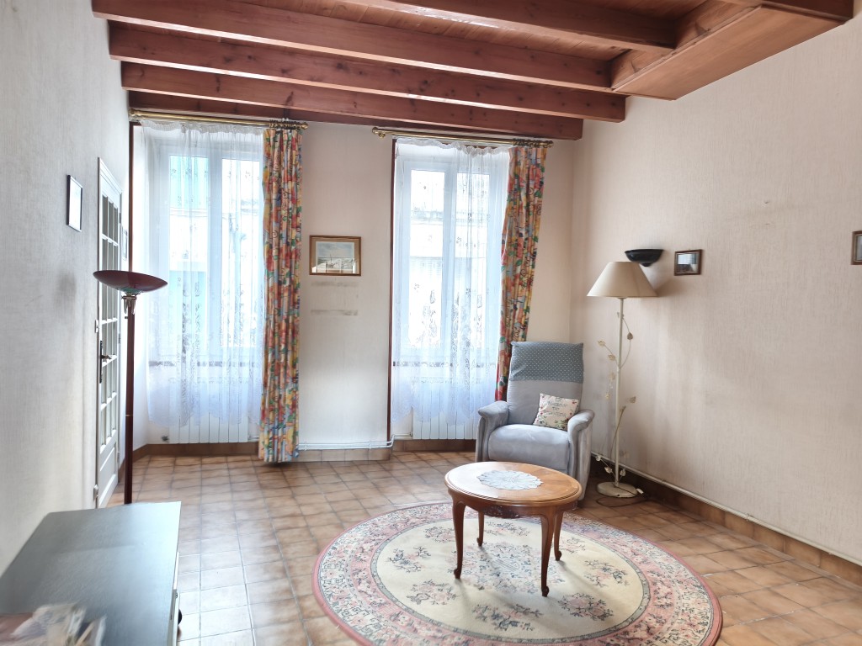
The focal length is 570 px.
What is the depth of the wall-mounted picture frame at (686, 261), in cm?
406.4
